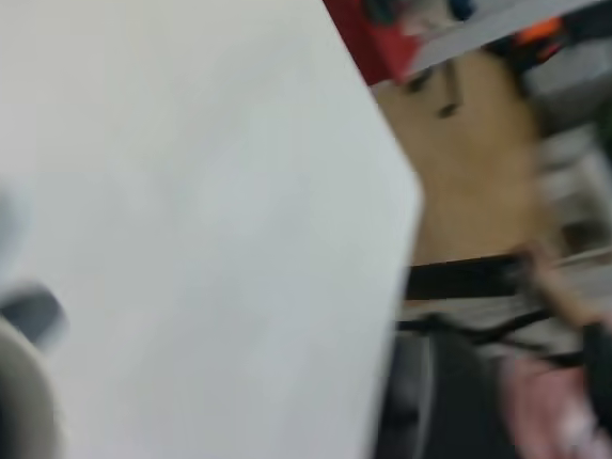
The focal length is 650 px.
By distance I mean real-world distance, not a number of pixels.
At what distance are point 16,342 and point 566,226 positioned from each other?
176.38 inches

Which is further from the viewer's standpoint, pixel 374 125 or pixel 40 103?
pixel 374 125

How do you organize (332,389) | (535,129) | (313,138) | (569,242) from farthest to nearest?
(535,129), (569,242), (313,138), (332,389)

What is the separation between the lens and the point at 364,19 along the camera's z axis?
1329 millimetres

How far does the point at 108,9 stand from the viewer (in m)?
0.416

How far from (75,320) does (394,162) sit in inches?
18.48

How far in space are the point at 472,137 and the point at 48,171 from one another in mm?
3450

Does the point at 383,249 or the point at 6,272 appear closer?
the point at 6,272

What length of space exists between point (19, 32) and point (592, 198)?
4.341m

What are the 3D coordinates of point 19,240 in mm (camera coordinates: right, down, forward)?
(-139, 5, 324)

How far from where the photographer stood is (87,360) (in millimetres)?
337

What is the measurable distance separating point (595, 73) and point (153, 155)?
4.239m

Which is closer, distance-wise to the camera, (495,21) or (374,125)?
(374,125)

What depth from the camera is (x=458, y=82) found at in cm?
362.8

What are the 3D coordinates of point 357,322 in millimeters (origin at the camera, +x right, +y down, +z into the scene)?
(45, 82, 570)

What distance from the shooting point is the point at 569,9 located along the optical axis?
137.9cm

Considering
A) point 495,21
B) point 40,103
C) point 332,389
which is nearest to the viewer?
point 40,103

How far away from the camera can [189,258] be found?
1.365 ft

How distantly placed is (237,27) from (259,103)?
6.4 cm

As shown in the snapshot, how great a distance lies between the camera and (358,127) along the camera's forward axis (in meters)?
0.678

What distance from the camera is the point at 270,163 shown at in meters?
0.522

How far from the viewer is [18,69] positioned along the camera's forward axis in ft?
1.144

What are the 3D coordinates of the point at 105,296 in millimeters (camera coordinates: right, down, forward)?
(-108, 36, 356)
